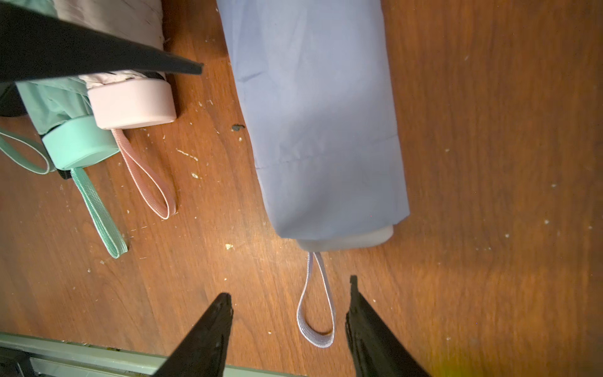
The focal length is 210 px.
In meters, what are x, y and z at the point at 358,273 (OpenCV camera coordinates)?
(0.042, 0.052, 0.136)

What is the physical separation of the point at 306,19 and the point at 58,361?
444mm

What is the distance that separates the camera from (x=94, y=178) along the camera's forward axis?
18.6cm

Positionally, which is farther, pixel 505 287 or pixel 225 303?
pixel 505 287

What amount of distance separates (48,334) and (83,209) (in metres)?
0.197

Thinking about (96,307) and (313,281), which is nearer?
(313,281)

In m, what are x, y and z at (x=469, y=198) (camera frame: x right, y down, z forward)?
(0.094, 0.006, 0.112)

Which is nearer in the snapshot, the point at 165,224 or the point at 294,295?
the point at 294,295

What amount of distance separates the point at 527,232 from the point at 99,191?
30.3 cm

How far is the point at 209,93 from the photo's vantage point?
0.140m

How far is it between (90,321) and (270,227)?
25.0 cm

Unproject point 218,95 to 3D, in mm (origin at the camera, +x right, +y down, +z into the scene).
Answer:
(-49, -55, 138)

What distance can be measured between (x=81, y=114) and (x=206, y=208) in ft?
0.327

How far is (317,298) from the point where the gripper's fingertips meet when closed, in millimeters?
59

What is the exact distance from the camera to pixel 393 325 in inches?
5.37

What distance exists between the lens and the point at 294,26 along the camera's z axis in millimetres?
92

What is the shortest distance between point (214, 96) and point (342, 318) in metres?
0.164

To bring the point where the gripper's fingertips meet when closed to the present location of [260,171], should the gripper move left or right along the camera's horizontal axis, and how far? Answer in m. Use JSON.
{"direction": "left", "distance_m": 0.018}

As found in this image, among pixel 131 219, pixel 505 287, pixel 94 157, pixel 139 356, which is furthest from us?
pixel 139 356

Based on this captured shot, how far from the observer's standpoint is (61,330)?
0.253 metres

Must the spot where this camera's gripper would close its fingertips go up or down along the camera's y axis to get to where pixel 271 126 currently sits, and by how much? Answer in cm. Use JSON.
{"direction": "up", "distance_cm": 7.8}

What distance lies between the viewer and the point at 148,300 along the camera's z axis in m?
0.198

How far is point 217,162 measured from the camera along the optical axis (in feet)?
0.486

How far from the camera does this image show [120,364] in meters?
0.229

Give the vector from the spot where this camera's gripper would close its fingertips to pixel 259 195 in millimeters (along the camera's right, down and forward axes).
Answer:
(-24, -44, 49)

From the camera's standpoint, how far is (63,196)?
20.3 cm

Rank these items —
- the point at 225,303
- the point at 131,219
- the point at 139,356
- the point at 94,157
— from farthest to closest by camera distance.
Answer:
the point at 139,356
the point at 131,219
the point at 94,157
the point at 225,303
